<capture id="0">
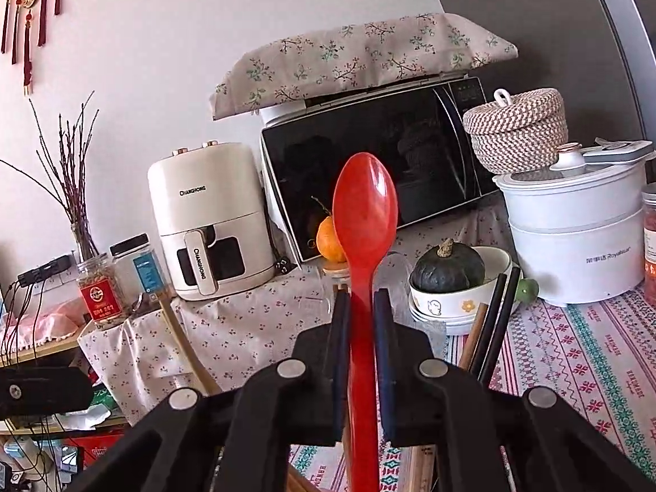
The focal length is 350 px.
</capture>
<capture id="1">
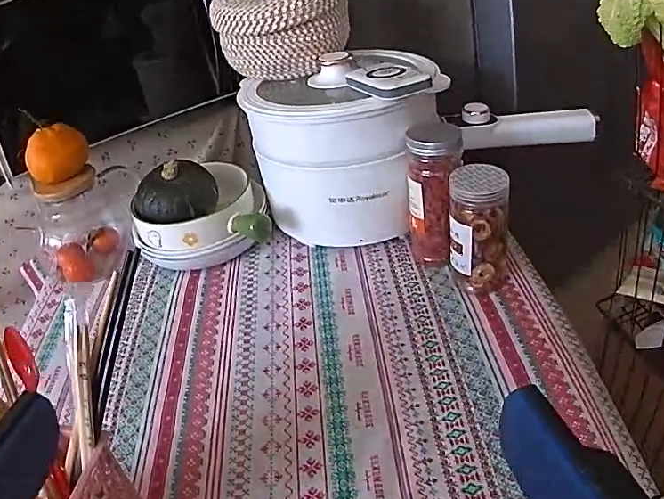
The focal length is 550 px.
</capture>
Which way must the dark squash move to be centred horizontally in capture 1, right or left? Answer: right
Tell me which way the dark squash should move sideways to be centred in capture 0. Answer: left
